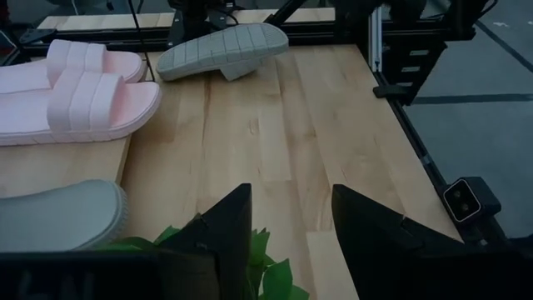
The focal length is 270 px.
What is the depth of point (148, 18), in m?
0.68
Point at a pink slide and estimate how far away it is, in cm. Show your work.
Position in the image: (95, 108)
Edges: (78, 69), (81, 142)
Size in pixels = √((81 − 78)² + (142 − 69)²) = 73 px
Actual size ≈ 10.2 cm
Depth = focal length × actual size / size in pixels = 270 × 10.2 / 73 = 37.7 cm
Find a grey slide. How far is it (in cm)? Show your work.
Position in the image: (230, 51)
Edges: (161, 76), (286, 35)
Size in pixels = √((286 − 161)² + (76 − 35)²) = 132 px
Actual size ≈ 24.7 cm
Depth = focal length × actual size / size in pixels = 270 × 24.7 / 132 = 50.5 cm
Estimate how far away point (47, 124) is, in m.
0.35
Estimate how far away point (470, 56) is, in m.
2.11
